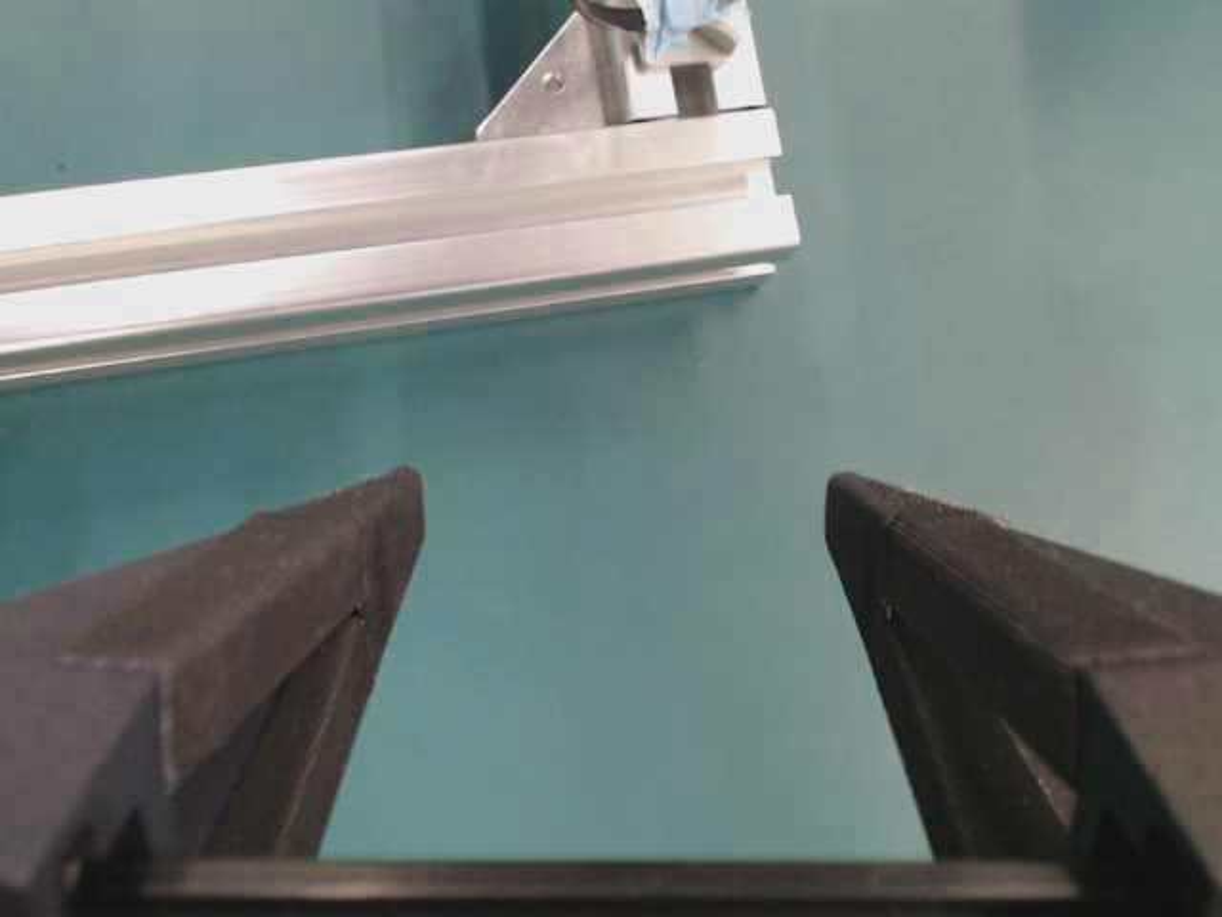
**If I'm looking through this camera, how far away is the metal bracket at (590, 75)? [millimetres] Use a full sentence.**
The camera's distance to the metal bracket at (590, 75) comes out to 248 mm.

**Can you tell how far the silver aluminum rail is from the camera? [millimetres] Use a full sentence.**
The image puts the silver aluminum rail at a depth of 228 mm.

